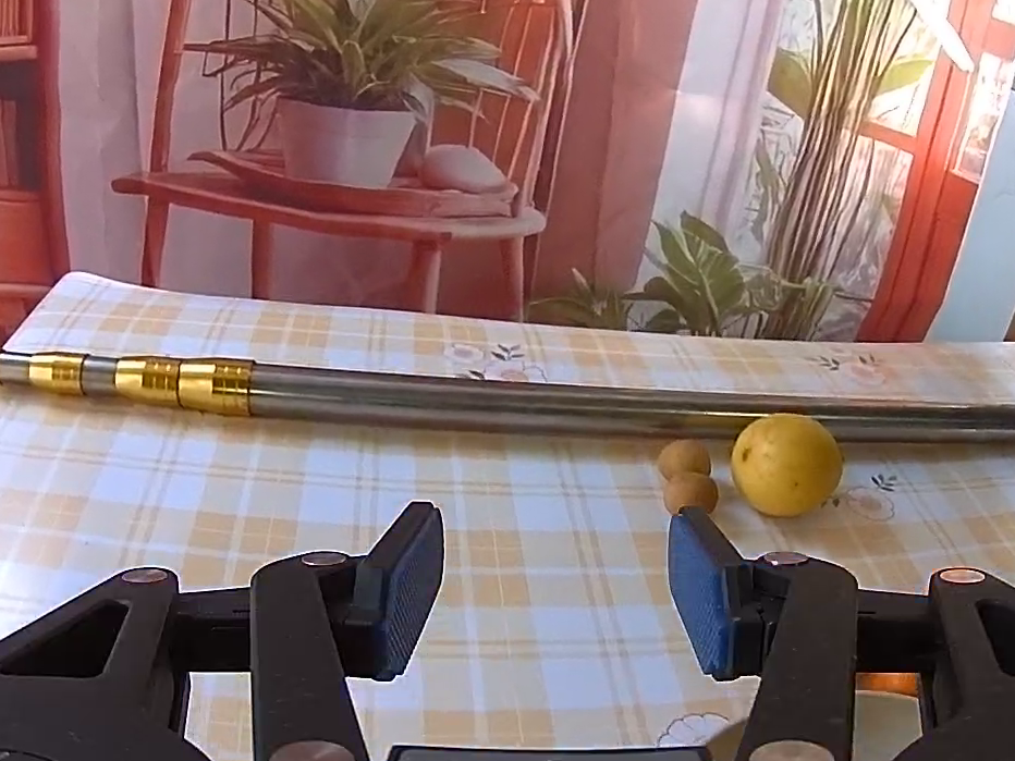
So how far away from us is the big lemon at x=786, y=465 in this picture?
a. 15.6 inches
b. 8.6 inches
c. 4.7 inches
a. 15.6 inches
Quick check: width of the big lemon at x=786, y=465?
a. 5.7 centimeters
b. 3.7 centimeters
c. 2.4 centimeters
a. 5.7 centimeters
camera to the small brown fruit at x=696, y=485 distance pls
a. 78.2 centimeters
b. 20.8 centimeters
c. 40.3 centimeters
c. 40.3 centimeters
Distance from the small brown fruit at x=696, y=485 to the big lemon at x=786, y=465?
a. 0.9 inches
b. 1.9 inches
b. 1.9 inches
